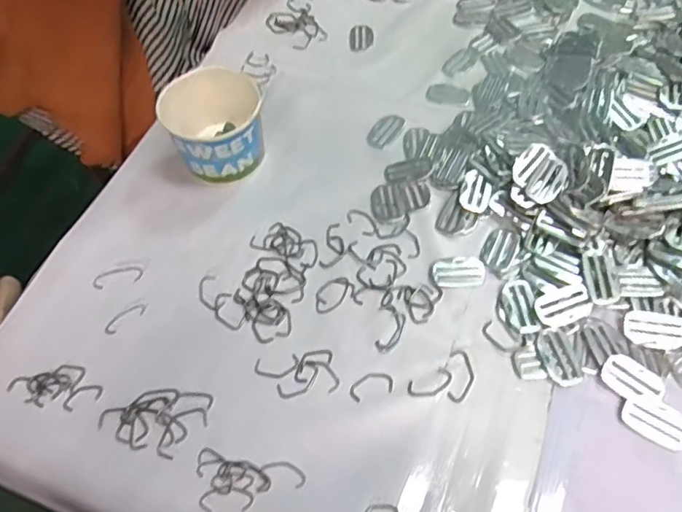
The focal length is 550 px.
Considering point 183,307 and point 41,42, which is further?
point 41,42

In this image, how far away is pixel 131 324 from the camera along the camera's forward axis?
475mm

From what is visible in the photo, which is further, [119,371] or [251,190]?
[251,190]

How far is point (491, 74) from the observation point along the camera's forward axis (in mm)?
614

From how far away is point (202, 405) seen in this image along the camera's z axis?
43.3 centimetres

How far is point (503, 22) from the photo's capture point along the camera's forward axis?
66.1cm

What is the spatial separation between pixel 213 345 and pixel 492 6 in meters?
0.528

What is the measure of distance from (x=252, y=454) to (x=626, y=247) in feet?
1.157

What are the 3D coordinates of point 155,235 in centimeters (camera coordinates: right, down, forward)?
(-17.4, -1.9, 51.9)

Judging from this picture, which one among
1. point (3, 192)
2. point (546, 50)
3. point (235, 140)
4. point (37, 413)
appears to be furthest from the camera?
point (3, 192)

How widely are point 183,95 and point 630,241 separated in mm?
426

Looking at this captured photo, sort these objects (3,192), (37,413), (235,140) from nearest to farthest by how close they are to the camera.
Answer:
(37,413) < (235,140) < (3,192)

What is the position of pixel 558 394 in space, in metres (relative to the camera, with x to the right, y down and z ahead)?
(0.166, 0.106, 0.423)

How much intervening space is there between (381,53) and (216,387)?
0.425m

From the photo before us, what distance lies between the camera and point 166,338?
0.466 meters

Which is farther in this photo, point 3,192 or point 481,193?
point 3,192

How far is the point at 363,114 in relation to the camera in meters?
0.595

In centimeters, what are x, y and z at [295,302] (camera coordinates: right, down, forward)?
(-3.9, 4.0, 47.8)

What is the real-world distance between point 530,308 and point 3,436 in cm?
43.0

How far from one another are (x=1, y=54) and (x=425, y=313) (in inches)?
22.76

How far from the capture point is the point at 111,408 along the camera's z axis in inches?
17.03

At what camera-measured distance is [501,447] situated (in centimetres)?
40.7

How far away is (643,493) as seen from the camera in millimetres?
388
